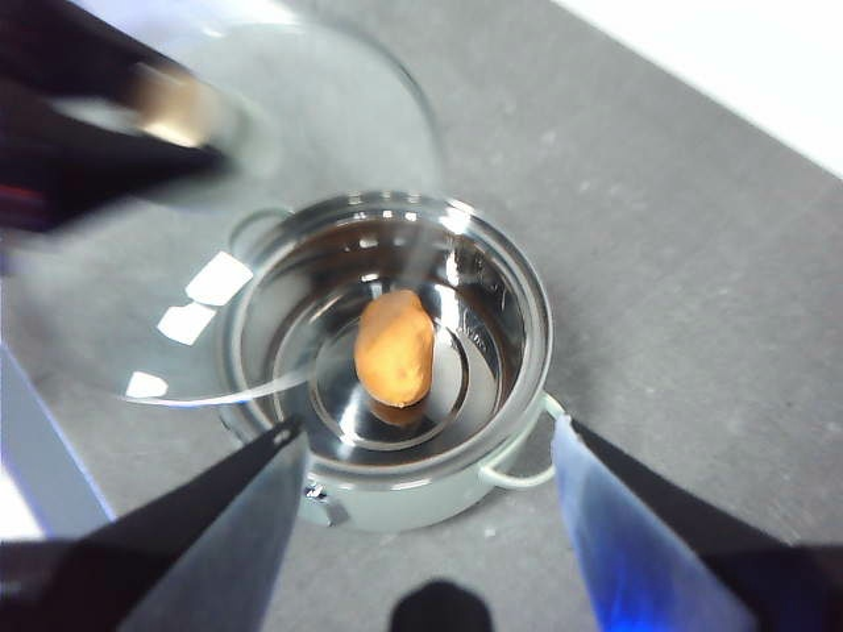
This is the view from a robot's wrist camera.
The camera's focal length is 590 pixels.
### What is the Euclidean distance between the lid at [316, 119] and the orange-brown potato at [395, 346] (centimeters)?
38.6 cm

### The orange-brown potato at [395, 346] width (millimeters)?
59 mm

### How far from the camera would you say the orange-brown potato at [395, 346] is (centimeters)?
44.0 cm

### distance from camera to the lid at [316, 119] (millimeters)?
708 mm

